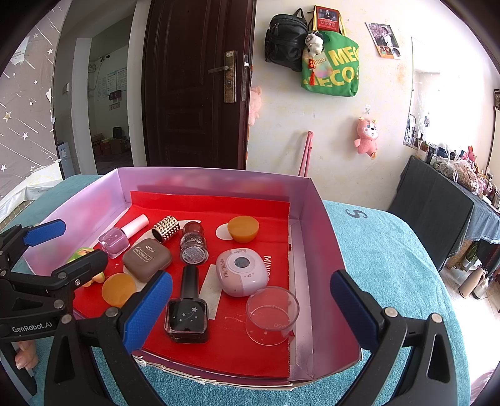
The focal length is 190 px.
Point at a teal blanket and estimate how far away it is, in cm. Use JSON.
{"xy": [384, 255], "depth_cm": 21.3}
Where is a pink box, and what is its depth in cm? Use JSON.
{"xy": [323, 347], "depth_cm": 10.8}
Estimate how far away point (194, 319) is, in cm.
12.3
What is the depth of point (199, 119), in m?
0.858
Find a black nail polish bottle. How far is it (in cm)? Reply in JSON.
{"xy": [186, 317], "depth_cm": 12.4}
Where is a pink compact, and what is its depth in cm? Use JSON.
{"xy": [242, 272], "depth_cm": 15.8}
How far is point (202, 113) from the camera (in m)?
0.831
